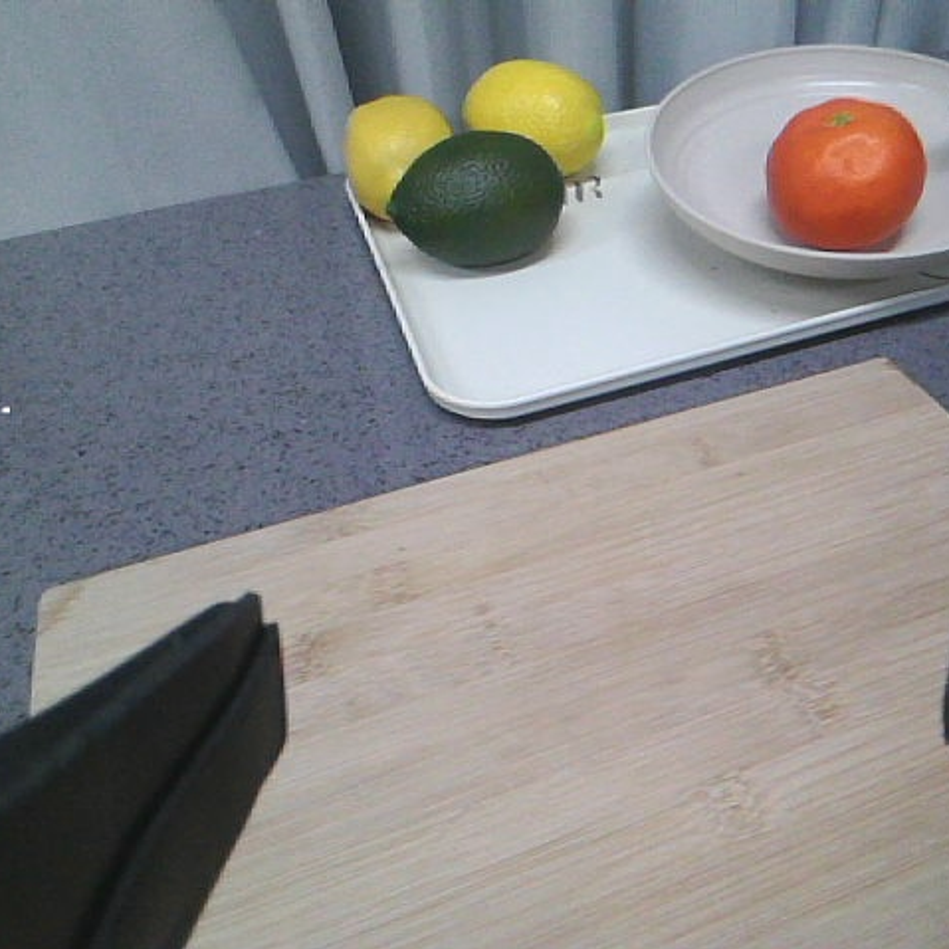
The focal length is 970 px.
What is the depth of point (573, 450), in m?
0.370
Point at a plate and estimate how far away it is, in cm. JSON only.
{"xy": [716, 127], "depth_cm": 55.1}
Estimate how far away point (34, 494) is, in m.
0.387
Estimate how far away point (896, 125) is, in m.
0.443
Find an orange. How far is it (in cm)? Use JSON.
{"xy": [846, 167], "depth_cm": 43.8}
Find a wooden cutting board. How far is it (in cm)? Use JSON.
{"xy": [615, 678], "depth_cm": 29.1}
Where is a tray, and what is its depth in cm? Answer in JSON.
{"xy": [627, 302], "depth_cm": 47.3}
